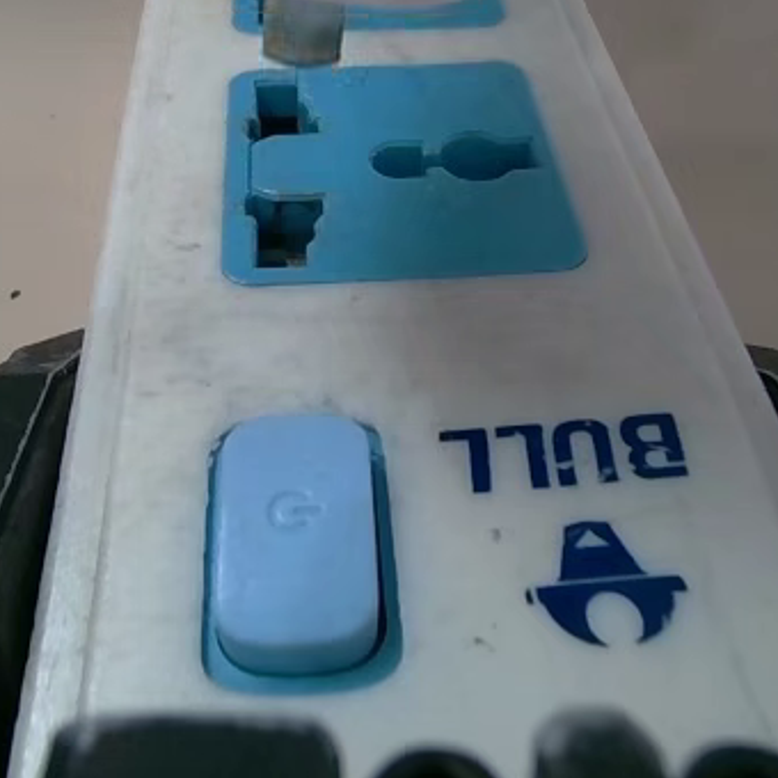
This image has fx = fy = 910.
**How long is the switch at [298, 548], as best you can tell, in centimetres? A rough figure will do. Number only.**
2

**how far away is the switch at [298, 548] from the camera in this shot
Give it in centimetres. A rough figure will do. Number only.**
6

